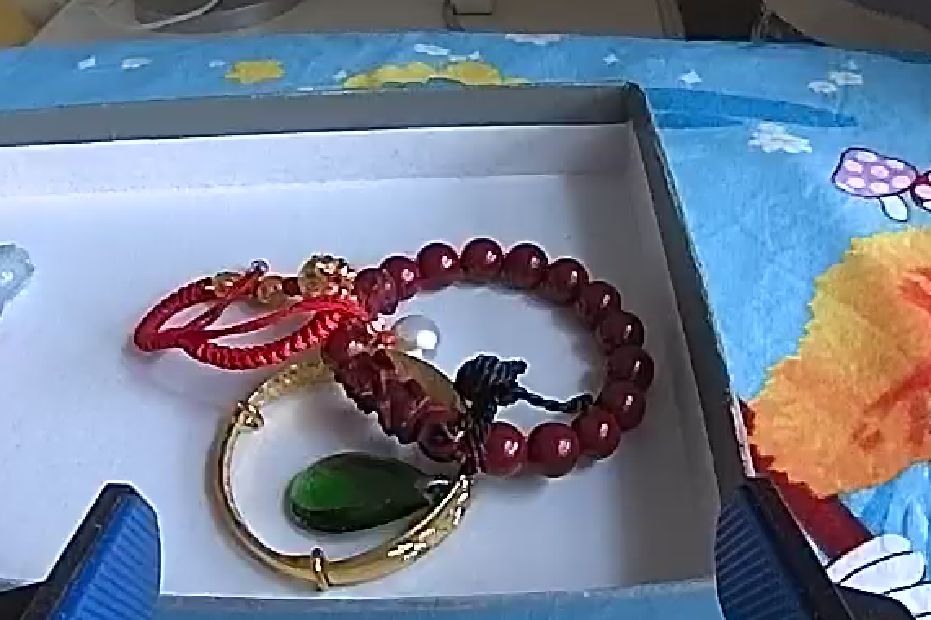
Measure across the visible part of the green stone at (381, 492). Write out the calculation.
True span ≈ 3.5 cm
Opposite edges: (284, 492), (447, 492)
Span in the image = 447 − 284 = 163 px
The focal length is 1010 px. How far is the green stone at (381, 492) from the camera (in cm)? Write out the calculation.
Depth = focal length × true span ÷ span in the image = 1010 × 3.5 ÷ 163 = 21.7 cm
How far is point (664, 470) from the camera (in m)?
0.212
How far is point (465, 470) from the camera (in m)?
0.202
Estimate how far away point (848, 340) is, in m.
0.247
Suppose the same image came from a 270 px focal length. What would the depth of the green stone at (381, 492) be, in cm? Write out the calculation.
Depth = focal length × true span ÷ span in the image = 270 × 3.5 ÷ 163 = 5.8 cm
